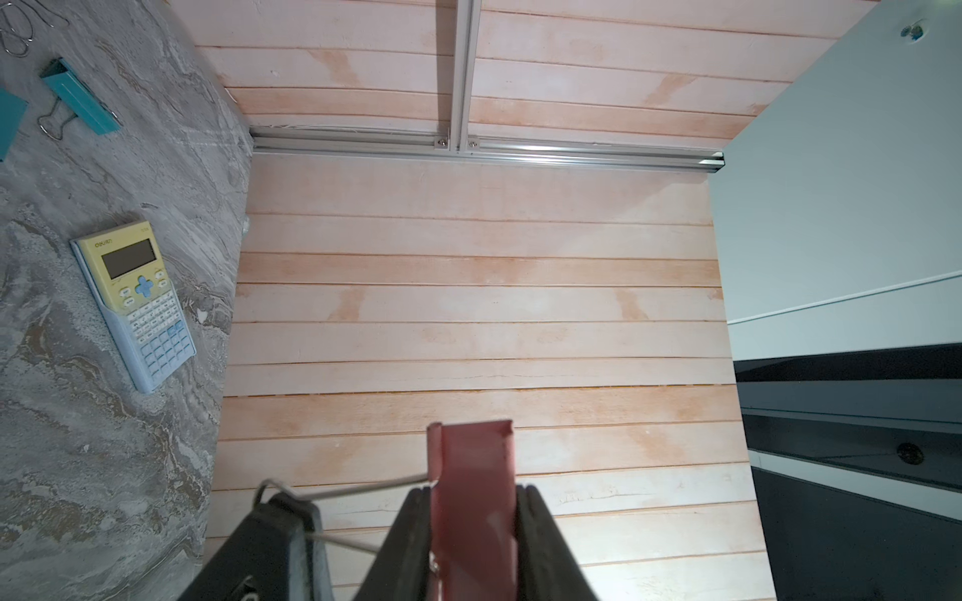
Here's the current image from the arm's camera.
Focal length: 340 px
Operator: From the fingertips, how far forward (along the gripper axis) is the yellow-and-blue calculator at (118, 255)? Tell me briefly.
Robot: About 25.3 cm.
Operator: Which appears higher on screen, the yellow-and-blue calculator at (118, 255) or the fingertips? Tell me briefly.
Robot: The yellow-and-blue calculator at (118, 255) is higher in the image.
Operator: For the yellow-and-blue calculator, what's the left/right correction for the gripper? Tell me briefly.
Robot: Roughly 34.5 cm left for the yellow-and-blue calculator.
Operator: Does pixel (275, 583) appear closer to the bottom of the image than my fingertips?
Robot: Yes.
